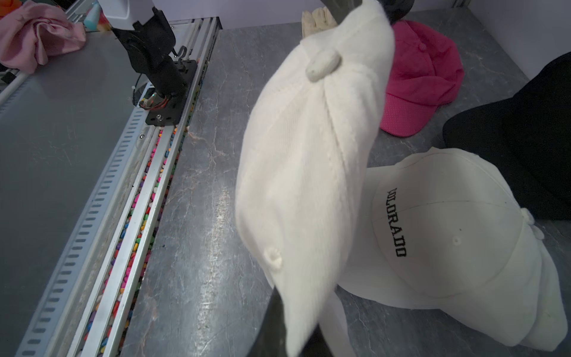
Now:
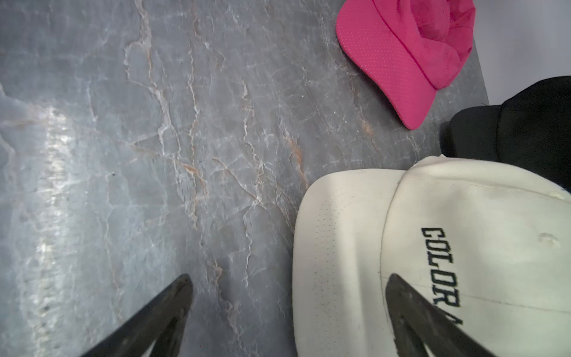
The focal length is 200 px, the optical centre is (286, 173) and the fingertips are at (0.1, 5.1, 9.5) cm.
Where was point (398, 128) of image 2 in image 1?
[390, 138]
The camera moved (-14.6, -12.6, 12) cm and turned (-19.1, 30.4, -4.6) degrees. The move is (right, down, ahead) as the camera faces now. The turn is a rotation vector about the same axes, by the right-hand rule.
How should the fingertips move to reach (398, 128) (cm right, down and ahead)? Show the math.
Match in image 1: (390, 138)
Lens distortion: small
Corrected for the turn = (390, 138) rotated by (19.1, -30.4, 4.6) degrees = (285, 75)
Disparity in x = 285 − 398 = -113 px
Pixels from centre = 285 − 286 = -1 px
Depth = (focal length × move right − pixels from centre × move ahead) ÷ disparity = (200 × (-14.6) − (-1) × 12) ÷ (-113) = (-2920 − (-12)) ÷ (-113) = -2908 ÷ (-113) = 25.7 cm
Right of the camera ≈ 14.2 cm
Down from the camera ≈ -5.4 cm
Offset = (right, down, depth) − fingertips = (14.2, -5.4, 25.7) − (0.1, 5.1, 9.5) = (14.1, -10.5, 16.2) cm
Would closing now pinch that exact spot? no
